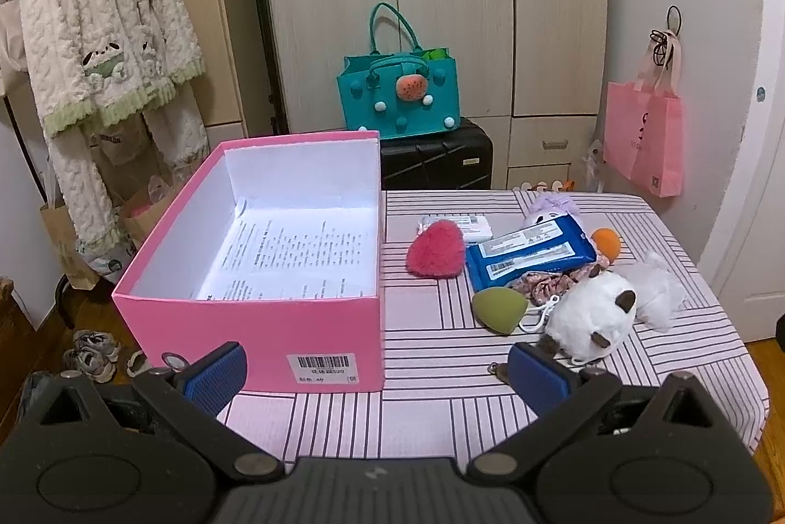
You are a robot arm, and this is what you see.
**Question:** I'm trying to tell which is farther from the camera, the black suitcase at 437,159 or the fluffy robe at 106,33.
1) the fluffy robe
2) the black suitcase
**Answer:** 2)

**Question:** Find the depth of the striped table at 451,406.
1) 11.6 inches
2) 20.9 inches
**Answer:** 1)

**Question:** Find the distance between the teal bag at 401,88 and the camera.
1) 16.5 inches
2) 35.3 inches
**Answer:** 2)

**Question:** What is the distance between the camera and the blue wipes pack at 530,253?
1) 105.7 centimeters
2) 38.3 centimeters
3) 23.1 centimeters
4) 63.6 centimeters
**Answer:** 2)

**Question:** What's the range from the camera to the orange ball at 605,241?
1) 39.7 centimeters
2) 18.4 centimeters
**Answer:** 1)

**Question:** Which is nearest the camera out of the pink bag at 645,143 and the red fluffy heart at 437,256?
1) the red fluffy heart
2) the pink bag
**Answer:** 1)

